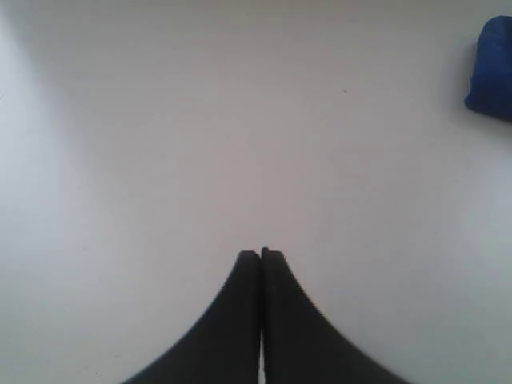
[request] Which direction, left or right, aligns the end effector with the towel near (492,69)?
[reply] right
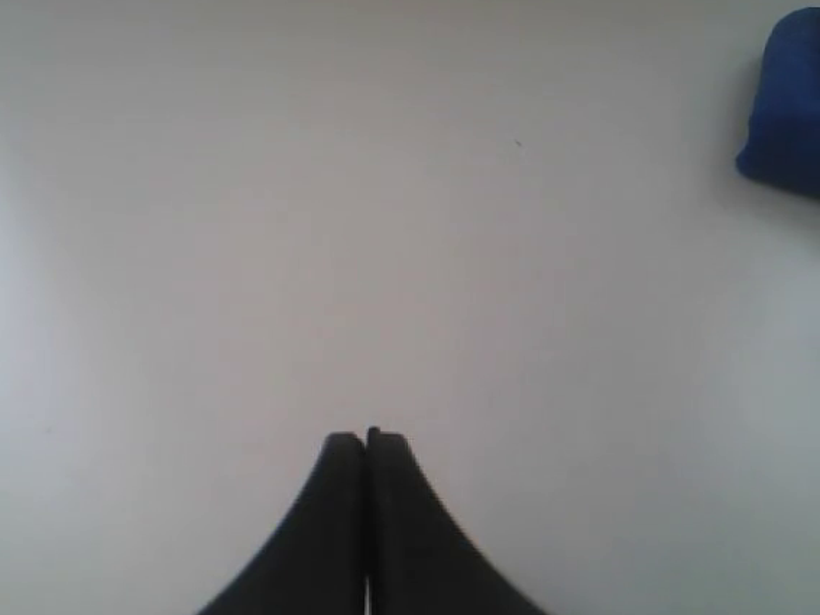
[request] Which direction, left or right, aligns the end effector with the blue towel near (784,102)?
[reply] right
